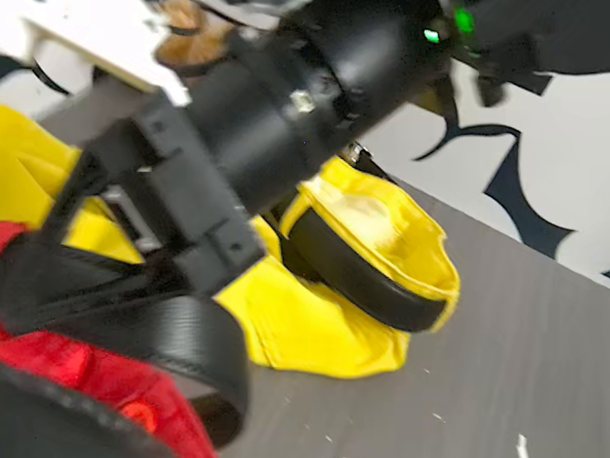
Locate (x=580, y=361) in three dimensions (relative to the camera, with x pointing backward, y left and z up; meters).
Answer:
(-0.612, -0.260, -0.122)

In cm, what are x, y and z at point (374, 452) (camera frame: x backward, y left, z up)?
(-44.9, -4.9, -15.8)

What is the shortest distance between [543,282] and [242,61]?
1.827ft

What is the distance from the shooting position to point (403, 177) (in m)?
0.795

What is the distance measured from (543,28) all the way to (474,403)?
1.217 feet

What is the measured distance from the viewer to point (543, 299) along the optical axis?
67.2 cm

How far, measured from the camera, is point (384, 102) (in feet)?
0.794

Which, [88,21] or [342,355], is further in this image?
[342,355]

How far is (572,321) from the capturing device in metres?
0.660

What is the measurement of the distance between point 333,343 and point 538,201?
0.399m

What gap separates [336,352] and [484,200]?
379mm

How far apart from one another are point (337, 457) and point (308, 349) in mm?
79

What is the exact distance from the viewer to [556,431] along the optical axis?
1.747 feet

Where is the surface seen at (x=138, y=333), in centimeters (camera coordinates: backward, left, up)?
(-20.0, 6.0, -3.5)

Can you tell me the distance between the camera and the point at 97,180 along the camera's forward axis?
0.204m

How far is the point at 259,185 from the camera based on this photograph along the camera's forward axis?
0.226 metres

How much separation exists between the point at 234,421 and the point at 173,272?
2.37 inches

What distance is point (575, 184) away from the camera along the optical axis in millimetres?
741

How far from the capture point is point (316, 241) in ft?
1.552
